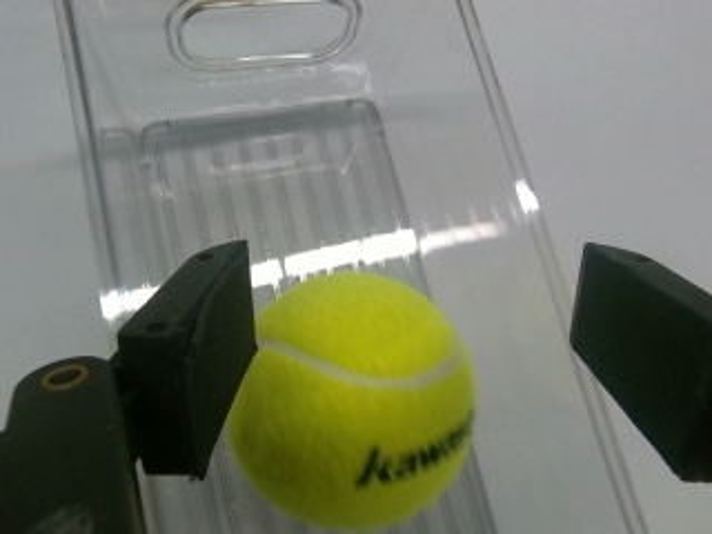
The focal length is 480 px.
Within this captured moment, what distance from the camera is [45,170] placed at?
0.176 metres

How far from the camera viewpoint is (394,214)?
0.195 metres

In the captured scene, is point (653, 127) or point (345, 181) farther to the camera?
point (653, 127)

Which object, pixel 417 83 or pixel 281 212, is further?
pixel 417 83

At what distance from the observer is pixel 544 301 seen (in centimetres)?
20.0

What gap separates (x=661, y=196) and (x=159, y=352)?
0.237m

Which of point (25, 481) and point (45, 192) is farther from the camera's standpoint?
point (45, 192)

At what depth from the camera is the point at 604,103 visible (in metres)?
0.229

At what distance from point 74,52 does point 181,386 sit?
0.529ft

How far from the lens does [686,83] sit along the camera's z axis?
24.3 cm

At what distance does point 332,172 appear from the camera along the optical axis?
0.191 m

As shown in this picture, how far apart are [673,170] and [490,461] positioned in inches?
6.51

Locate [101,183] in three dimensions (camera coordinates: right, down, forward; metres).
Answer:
(-0.091, -0.030, 0.174)

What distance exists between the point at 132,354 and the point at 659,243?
22.9 centimetres

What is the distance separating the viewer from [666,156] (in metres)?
0.230

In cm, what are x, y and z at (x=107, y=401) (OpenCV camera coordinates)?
(-3.1, 1.7, 6.2)

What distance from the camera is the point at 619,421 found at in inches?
7.65

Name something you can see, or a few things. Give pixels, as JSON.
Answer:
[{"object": "clear tray", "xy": [548, 301]}, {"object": "tennis ball", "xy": [354, 401]}]
